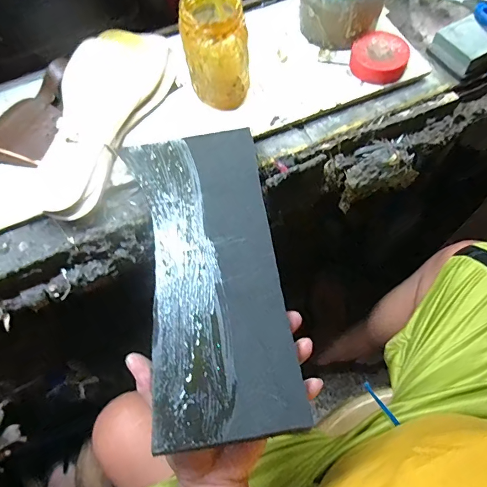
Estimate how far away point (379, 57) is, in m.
0.467
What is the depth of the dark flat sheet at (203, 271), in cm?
37.3
